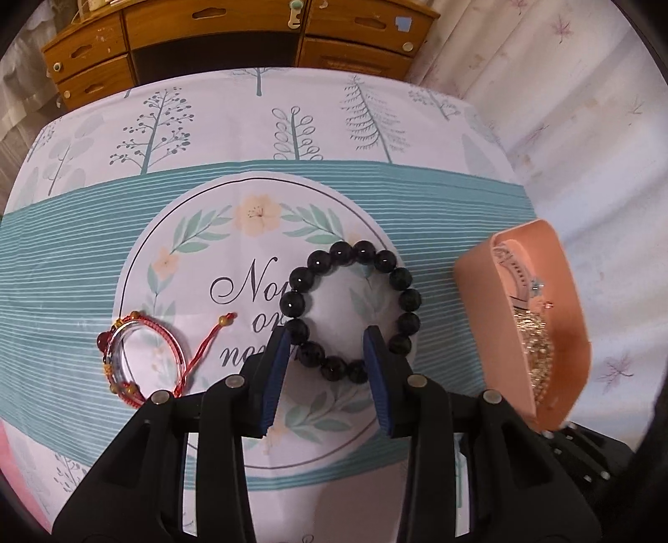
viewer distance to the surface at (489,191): 0.23 m.
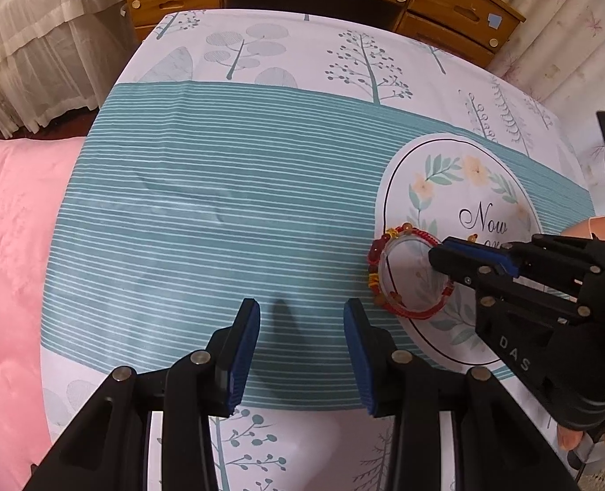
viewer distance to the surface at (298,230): 0.17 m.
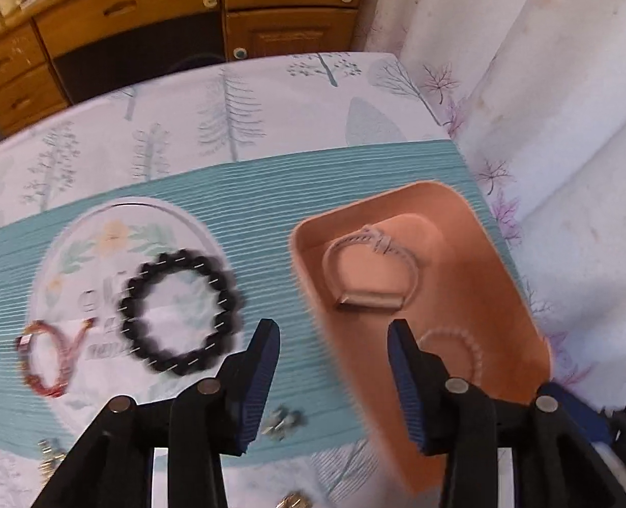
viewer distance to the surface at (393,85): 0.31 m.
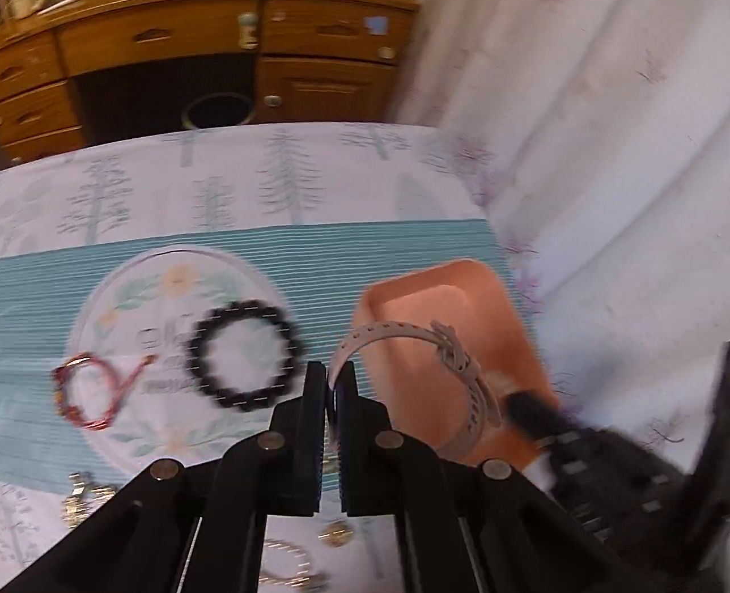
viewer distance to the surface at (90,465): 0.18 m.
